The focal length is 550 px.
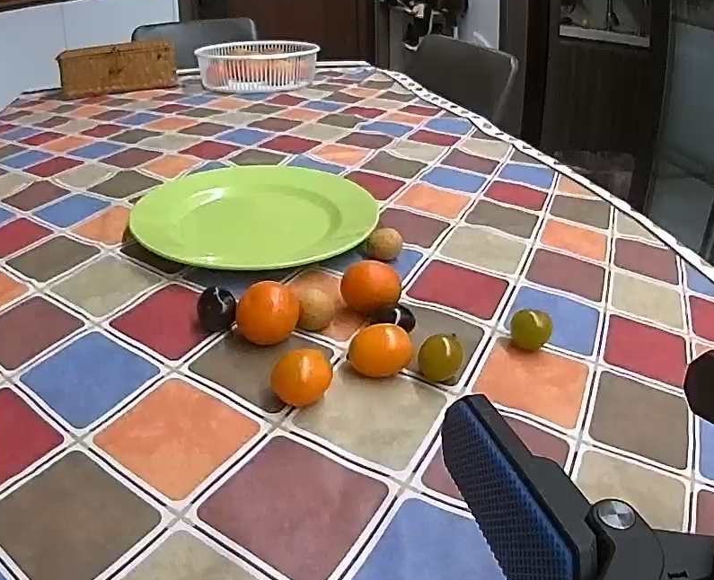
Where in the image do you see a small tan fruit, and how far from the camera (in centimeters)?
(384, 244), 44.1 centimeters

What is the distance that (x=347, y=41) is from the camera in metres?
2.575

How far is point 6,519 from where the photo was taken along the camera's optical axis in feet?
0.679

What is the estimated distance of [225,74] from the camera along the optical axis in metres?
0.992

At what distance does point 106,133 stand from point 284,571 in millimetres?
739

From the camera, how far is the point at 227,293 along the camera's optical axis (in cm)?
35.2

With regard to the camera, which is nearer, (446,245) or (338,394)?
(338,394)

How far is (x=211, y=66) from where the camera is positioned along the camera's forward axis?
0.995 meters

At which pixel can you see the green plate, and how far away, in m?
(253, 215), 0.500 m

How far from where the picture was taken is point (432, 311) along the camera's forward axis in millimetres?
388

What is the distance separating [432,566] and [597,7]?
124.17 inches

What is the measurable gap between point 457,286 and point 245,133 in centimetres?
46.6

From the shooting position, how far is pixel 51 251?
1.417 ft

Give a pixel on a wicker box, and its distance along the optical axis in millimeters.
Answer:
(117, 67), 1005 millimeters

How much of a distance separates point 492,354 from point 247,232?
0.238m

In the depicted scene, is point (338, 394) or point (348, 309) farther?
point (348, 309)

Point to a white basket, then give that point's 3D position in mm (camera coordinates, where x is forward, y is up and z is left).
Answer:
[258,65], at (979, 428, 176)

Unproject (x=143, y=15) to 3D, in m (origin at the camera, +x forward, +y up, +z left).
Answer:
(1.838, 1.071, 0.790)

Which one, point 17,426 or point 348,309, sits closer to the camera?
point 17,426

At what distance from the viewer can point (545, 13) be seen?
6.339 ft

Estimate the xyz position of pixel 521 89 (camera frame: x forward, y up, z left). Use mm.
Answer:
(2119, 793, -715)
